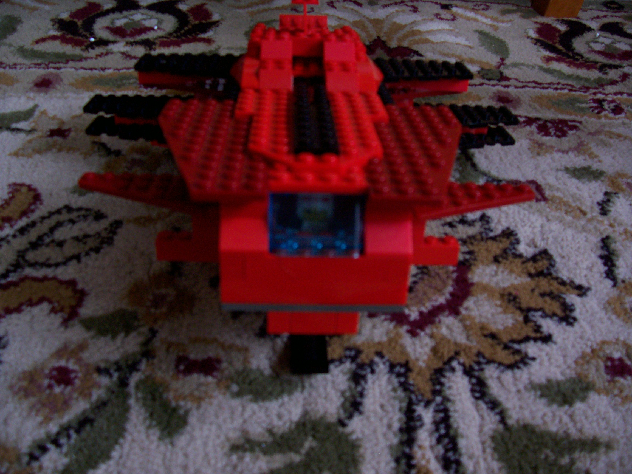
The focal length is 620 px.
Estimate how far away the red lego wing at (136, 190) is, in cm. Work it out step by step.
Edge pixels: (79, 179), (195, 206)
Actual size ≈ 4.9 cm
Size in the image = √((195 − 79)² + (206 − 179)²) = 119 px
Distance = focal length × actual size / size in the image = 620 × 4.9 / 119 = 25.5 cm
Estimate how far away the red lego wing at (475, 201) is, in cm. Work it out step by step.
Edge pixels: (415, 212), (532, 189)
Actual size ≈ 5.1 cm
Size in the image = √((532 − 415)² + (212 − 189)²) = 119 px
Distance = focal length × actual size / size in the image = 620 × 5.1 / 119 = 26.6 cm
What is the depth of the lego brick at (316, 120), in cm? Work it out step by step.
Edge pixels: (315, 77), (316, 154)
Actual size ≈ 3.3 cm
Size in the image = √((316 − 315)² + (154 − 77)²) = 77 px
Distance = focal length × actual size / size in the image = 620 × 3.3 / 77 = 26.6 cm
